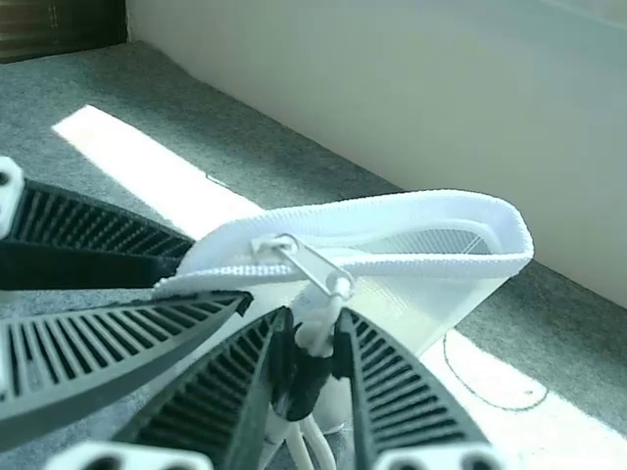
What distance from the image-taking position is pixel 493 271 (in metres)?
0.159

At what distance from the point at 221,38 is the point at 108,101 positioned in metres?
0.174

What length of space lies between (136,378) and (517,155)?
0.438m

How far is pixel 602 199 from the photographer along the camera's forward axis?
0.433m

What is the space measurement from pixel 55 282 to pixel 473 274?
0.140 metres

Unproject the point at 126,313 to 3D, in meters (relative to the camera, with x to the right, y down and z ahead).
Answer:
(-0.056, 0.022, 0.125)

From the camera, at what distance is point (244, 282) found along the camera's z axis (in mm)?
138

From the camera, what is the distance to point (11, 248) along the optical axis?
12.8 cm

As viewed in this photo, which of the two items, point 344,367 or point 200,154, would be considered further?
point 200,154

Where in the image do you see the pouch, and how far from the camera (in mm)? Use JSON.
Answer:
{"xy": [420, 263], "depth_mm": 151}

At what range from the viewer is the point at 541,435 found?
1.093 ft

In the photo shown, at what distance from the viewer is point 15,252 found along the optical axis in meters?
0.129

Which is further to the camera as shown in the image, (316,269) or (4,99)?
(4,99)

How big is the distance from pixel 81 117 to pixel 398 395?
0.548 metres

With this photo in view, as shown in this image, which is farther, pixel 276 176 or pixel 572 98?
pixel 276 176

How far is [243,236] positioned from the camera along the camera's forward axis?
0.444 ft

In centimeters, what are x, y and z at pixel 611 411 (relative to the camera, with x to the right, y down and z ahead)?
(23.6, 14.5, 36.3)

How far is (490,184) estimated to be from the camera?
1.596 ft
